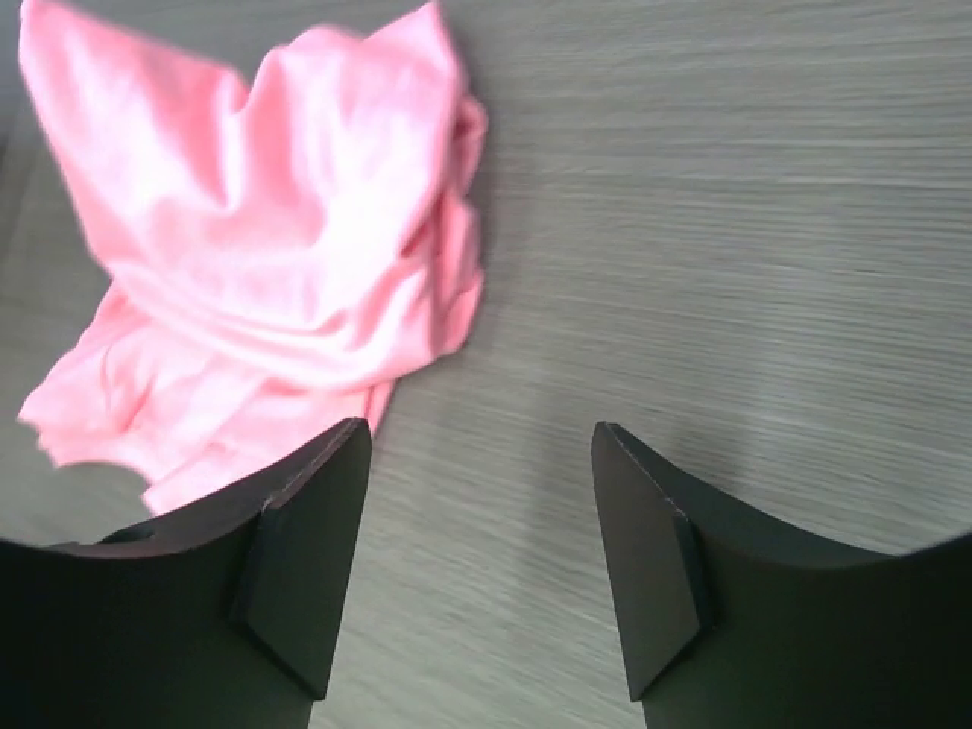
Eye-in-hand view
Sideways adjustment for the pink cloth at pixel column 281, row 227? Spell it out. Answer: left: eighty-five millimetres
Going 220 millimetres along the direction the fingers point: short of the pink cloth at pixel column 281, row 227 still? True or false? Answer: false
